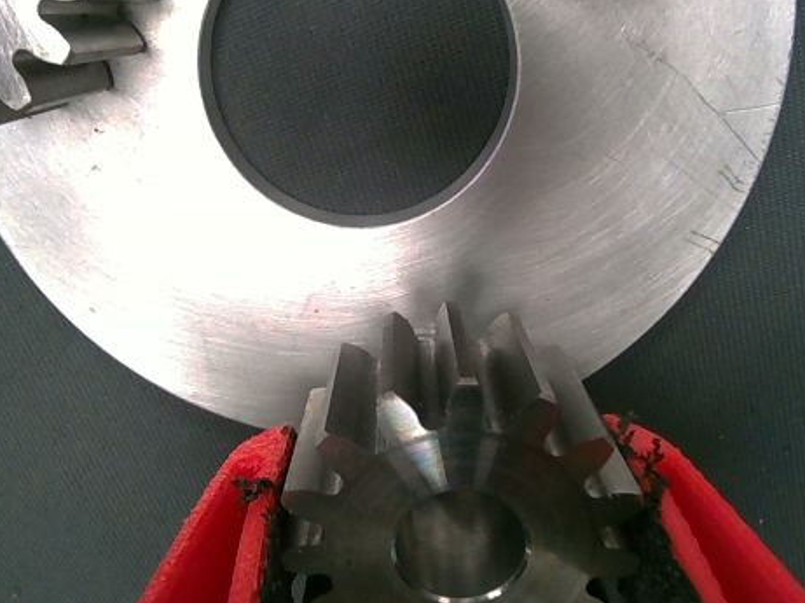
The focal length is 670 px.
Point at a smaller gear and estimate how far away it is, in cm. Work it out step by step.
Pixel: (461, 486)
Opposite edges: (288, 479), (636, 509)
Size in the image = sqrt((636 - 288)**2 + (509 - 479)**2) = 349 px
Real size ~ 4.0 cm
Depth = focal length * real size / size in the image = 670 * 4.0 / 349 = 7.7 cm
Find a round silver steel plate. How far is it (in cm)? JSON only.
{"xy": [613, 186], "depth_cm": 11.3}
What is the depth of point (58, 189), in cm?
11.2
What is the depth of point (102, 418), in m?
0.134
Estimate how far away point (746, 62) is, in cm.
10.6
